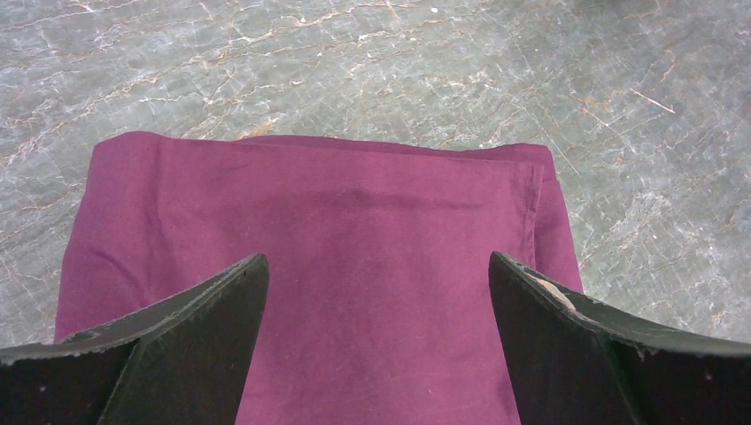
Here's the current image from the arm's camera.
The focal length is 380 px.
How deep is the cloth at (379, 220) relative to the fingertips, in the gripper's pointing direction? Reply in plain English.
Along the gripper's pointing direction, the cloth at (379, 220) lies ahead of the fingertips by 3.9 in.

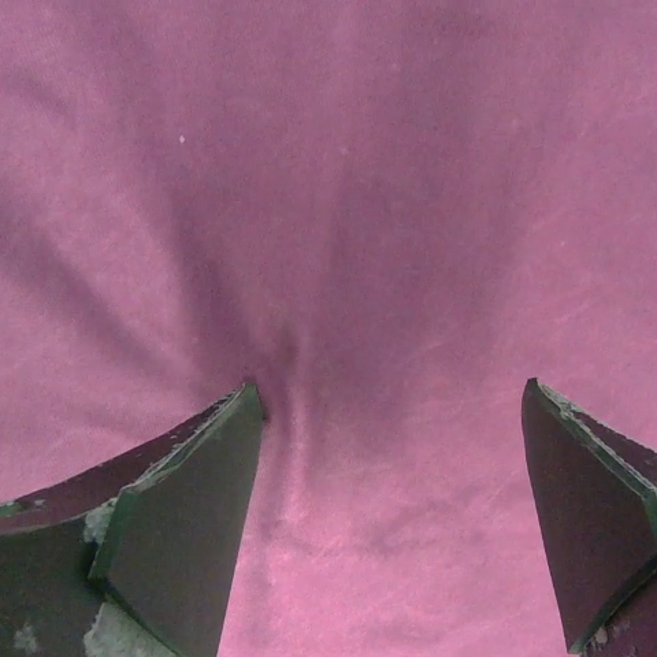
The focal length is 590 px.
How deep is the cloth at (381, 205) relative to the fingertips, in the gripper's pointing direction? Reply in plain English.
Along the gripper's pointing direction, the cloth at (381, 205) lies ahead of the fingertips by 1.6 in.

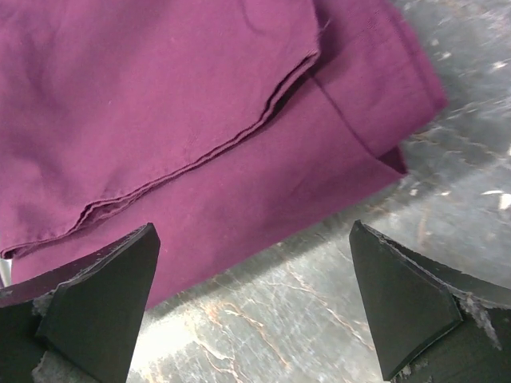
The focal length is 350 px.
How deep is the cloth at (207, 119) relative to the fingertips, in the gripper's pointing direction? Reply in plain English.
Along the gripper's pointing direction, the cloth at (207, 119) lies ahead of the fingertips by 2.7 in.

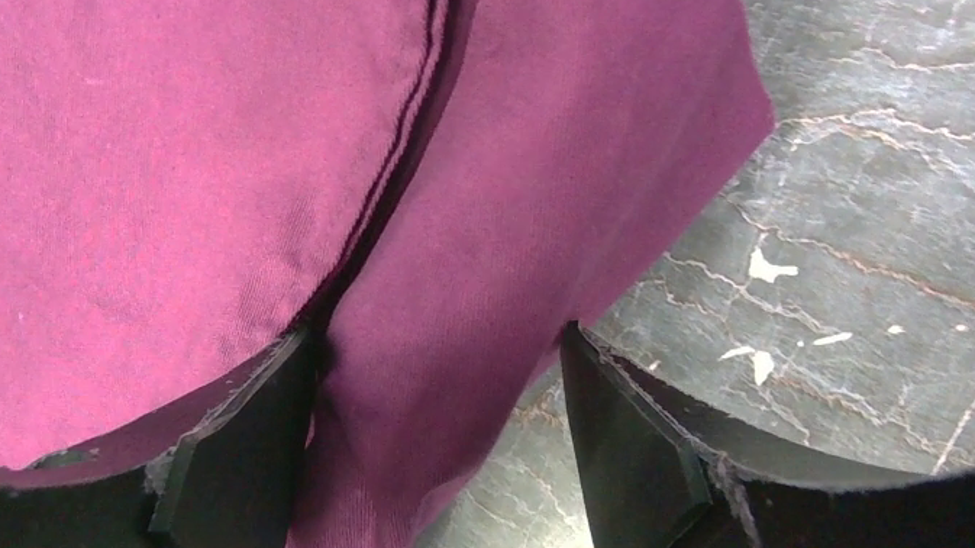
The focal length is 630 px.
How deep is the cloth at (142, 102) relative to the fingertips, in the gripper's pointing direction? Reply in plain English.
Along the gripper's pointing direction, the cloth at (142, 102) lies ahead of the fingertips by 2.3 in.

